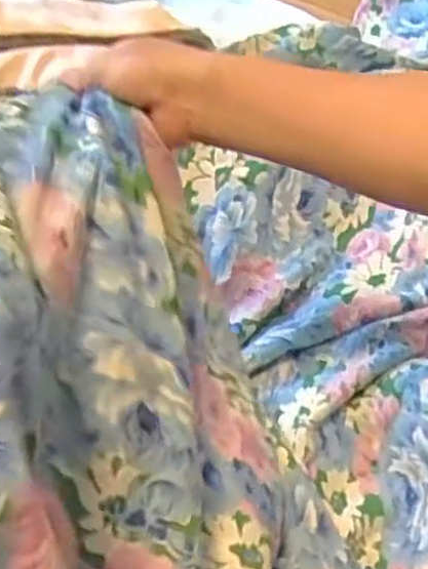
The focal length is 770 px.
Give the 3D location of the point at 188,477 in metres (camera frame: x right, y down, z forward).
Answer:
(-0.015, 0.114, 0.460)

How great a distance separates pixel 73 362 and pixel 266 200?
42.1 centimetres

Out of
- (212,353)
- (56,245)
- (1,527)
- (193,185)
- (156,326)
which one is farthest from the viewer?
(193,185)

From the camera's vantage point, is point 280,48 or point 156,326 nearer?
point 156,326

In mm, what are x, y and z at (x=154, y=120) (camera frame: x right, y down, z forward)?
(-38, -106, 493)

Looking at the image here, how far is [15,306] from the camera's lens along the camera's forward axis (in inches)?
13.24

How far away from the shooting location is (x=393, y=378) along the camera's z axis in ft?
2.338

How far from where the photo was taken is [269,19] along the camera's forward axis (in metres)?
1.062

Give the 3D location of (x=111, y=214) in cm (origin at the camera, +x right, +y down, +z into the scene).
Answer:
(-6.1, -4.2, 46.0)

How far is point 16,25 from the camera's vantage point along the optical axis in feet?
2.853

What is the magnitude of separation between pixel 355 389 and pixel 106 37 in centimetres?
50.6

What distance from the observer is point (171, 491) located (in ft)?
1.507

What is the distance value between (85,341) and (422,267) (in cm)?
44.3

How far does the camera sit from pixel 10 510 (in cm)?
27.8

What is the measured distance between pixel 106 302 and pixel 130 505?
11.9 centimetres

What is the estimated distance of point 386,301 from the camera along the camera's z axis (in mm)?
744

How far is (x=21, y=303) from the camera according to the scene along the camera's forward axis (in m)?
0.341

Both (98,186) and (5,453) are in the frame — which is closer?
(5,453)

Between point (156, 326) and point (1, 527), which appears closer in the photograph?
point (1, 527)

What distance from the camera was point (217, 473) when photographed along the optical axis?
1.776 feet

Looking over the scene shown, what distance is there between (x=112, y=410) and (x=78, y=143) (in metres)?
0.171

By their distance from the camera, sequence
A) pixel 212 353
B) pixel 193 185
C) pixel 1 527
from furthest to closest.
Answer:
1. pixel 193 185
2. pixel 212 353
3. pixel 1 527

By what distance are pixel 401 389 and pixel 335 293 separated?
11.6 centimetres
